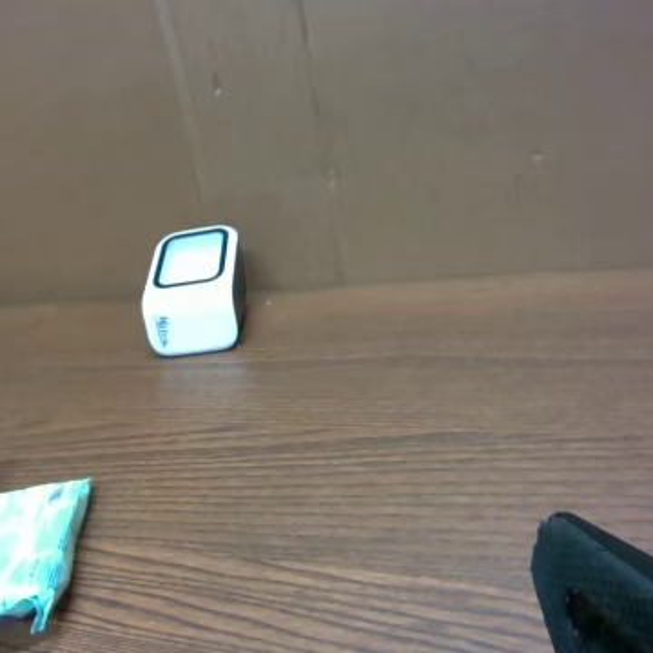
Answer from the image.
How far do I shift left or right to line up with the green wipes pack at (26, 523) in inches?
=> Maybe 5.2 in left.
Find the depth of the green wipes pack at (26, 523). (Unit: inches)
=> Close to 13.2 in.
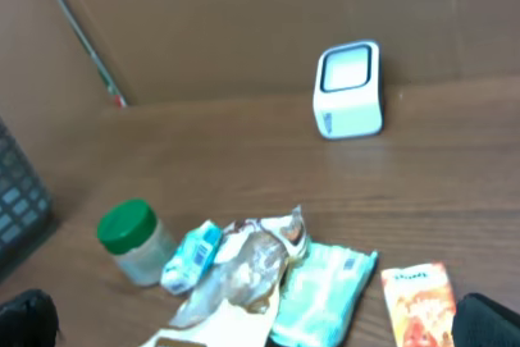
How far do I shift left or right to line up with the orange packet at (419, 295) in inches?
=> Maybe 4.9 in right.
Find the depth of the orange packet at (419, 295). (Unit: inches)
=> Close to 12.6 in.
